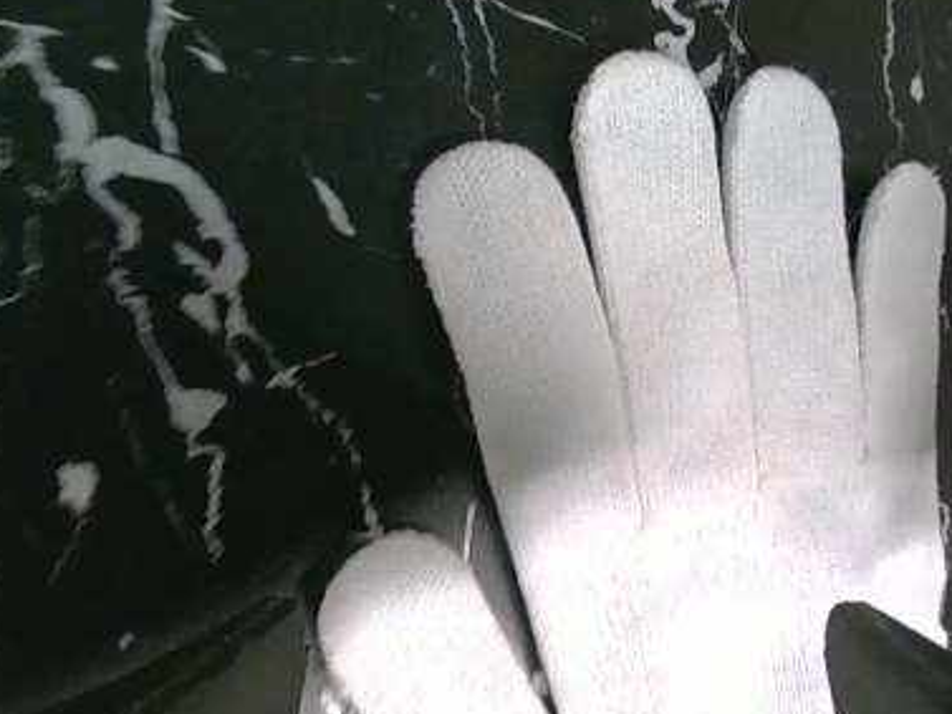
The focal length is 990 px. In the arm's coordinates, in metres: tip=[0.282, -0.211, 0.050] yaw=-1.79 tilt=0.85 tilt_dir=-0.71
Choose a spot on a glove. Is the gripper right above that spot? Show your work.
Glove: pixel (708, 427)
Where the gripper would land: (479, 578)
Gap right in the picture ≈ 0.047 m
Gap up in the picture ≈ 0.026 m
Picture right, in the arm's axes = (cos(yaw), sin(yaw)) = (cos(-1.79), sin(-1.79)) = (-0.217, -0.976)
Picture up, in the arm's axes = (-sin(yaw), cos(yaw)) = (0.976, -0.217)
Move = gap right × picture right + gap up × picture up = 0.047 × (-0.217, -0.976) + 0.026 × (0.976, -0.217) = (0.015, -0.052) m
Goal = tip + move = (0.282, -0.211) + (0.015, -0.052) = (0.297, -0.263) m
Distance to move = √(0.015² + (-0.052)²) = 0.054 m
Lined up (within 0.02 m)? 0.054 ≥ 0.02, so no
